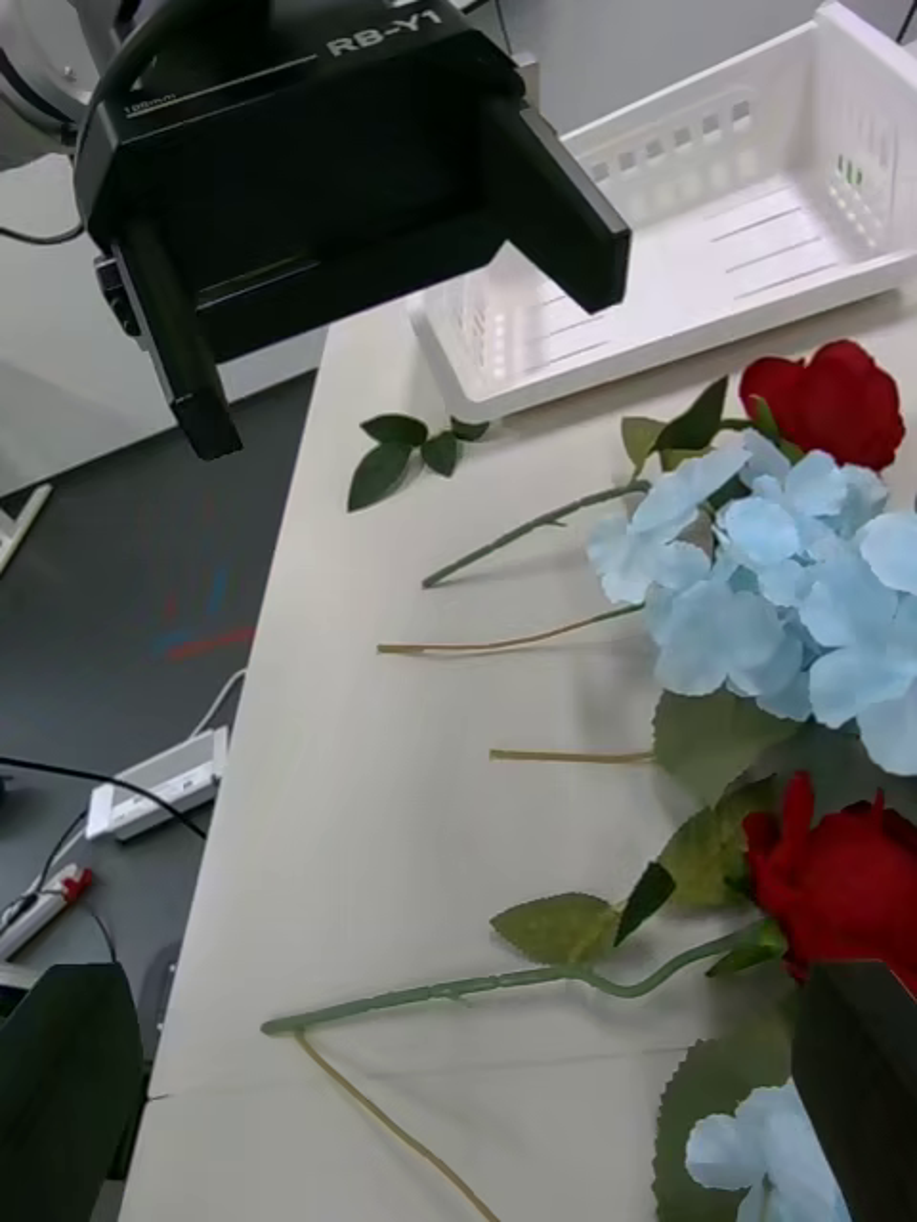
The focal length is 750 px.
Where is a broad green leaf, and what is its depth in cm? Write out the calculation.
Location: (574, 927)
Edges: (554, 896), (554, 963)
Span in pixels = 963 - 896 = 67 px
Physical span ≈ 2.9 cm
Distance = focal length × physical span / span in pixels = 750 × 2.9 / 67 = 32.5 cm
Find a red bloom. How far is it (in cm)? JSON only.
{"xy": [841, 401], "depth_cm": 39.2}
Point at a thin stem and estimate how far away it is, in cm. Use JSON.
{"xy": [625, 489], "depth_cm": 50.6}
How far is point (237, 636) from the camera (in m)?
1.883
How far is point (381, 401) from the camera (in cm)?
74.4
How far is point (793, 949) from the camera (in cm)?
25.7
